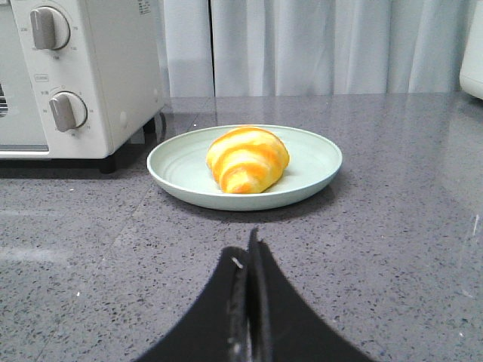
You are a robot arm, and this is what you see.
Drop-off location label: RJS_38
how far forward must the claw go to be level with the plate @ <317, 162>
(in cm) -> 28.4
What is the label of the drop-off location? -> RJS_38
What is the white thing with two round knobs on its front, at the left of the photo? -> A kitchen appliance, probably a microwave
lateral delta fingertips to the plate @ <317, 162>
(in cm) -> 8.0 right
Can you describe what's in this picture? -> A pale green dish holding a lumpy yellow and orange object sits on a speckled grey counter, with a white appliance with knobs to the left and dark gripper fingers at the bottom edge.
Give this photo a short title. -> Dish on a Speckled Countertop
